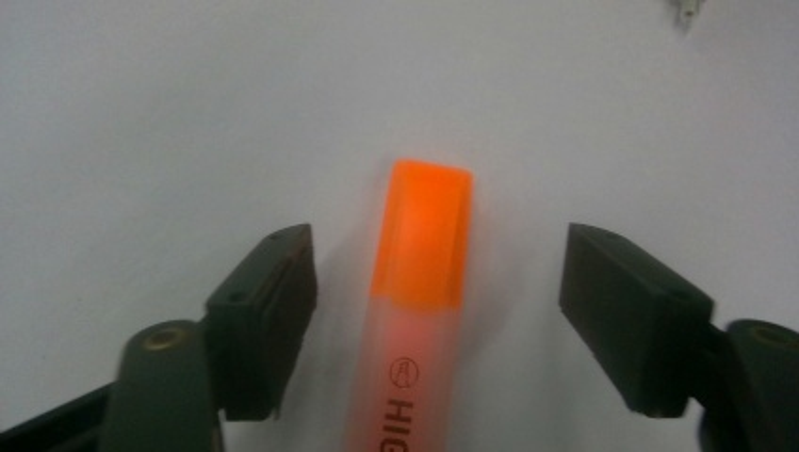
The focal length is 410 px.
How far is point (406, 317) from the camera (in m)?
0.103
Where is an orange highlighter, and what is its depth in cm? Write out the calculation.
Location: (404, 379)
Opposite edges: (370, 305), (458, 314)
Size in pixels = √((458 - 370)² + (314 - 305)²) = 88 px
True size ≈ 2.3 cm
Distance = focal length · true size / size in pixels = 410 · 2.3 / 88 = 10.7 cm
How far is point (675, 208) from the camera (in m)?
0.136
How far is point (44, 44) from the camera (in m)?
0.136
